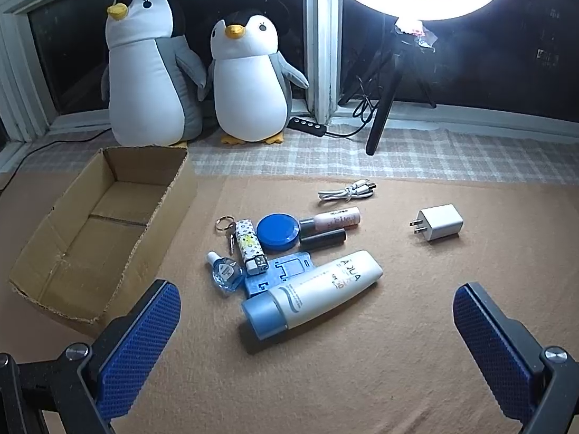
**Which is safer from a crop that removes the bottom part of the photo, the white charger plug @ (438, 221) or the blue cap @ (262, 311)?**
the white charger plug

**Pushing a blind up over this picture from the bottom, which disappears first: the white charger plug or the blue cap @ (262, 311)?**
the blue cap

**With the gripper at the image centre, which of its sides is less likely to bump the white charger plug, left or right?**
left

**Is it wrong to say the blue cap @ (262, 311) isn't to the left of the white charger plug?**
yes

